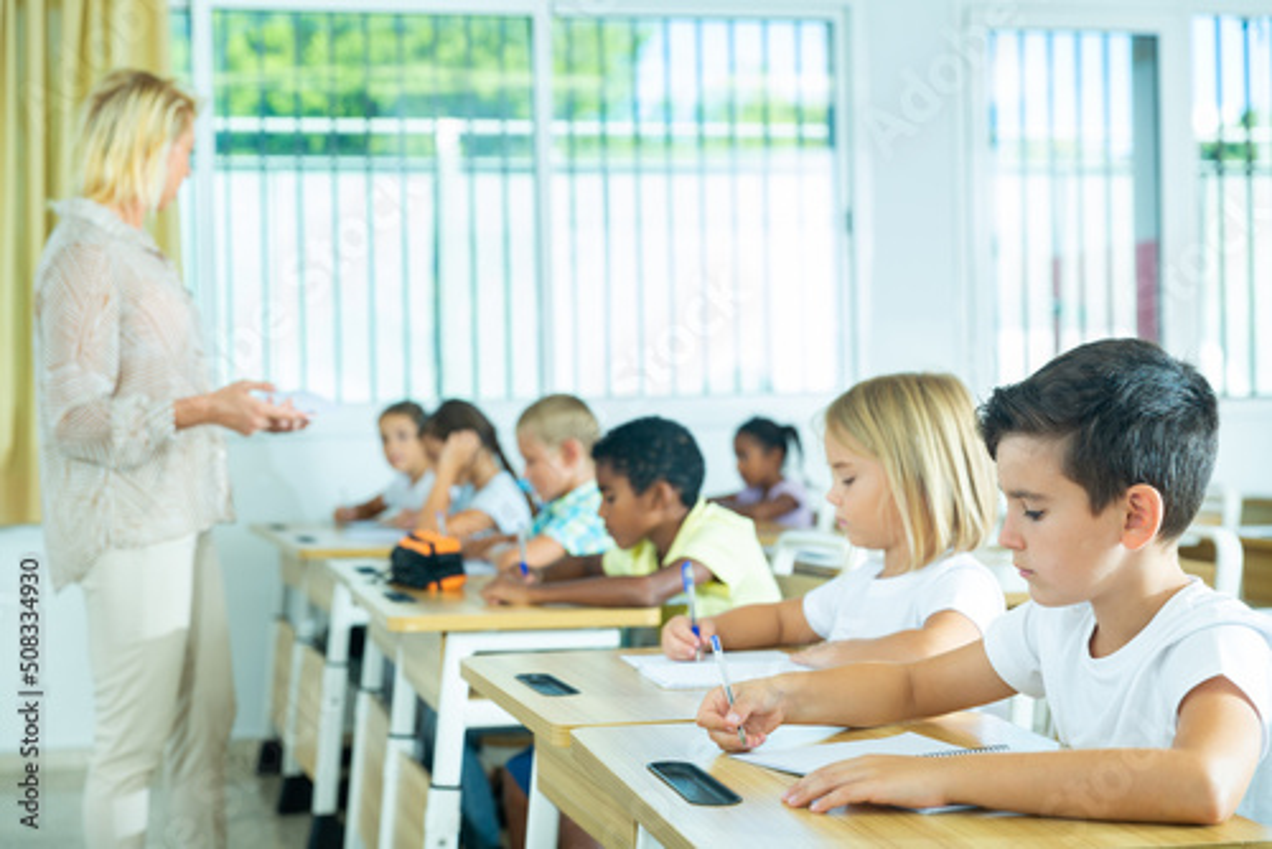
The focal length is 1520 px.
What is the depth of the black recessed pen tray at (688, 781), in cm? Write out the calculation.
Endpoints: (647, 766), (741, 801)
Actual size ≈ 8.5 cm
Size in pixels = sqrt((741 - 647)^2 + (801 - 766)^2) = 100 px
Depth = focal length * actual size / size in pixels = 1520 * 8.5 / 100 = 129.2 cm
